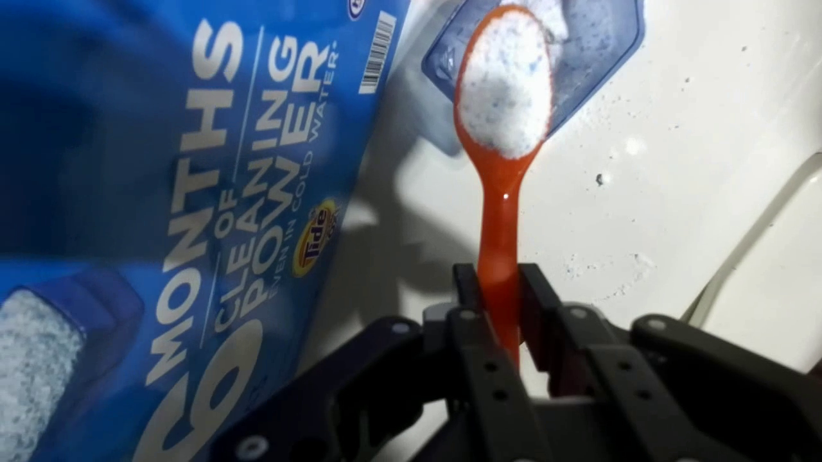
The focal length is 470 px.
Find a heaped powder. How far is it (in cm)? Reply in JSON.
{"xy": [503, 108], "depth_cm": 15.4}
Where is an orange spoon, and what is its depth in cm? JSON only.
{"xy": [501, 171], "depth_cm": 16.0}
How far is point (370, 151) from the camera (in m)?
0.279
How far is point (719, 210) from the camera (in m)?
0.250
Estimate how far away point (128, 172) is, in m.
0.117
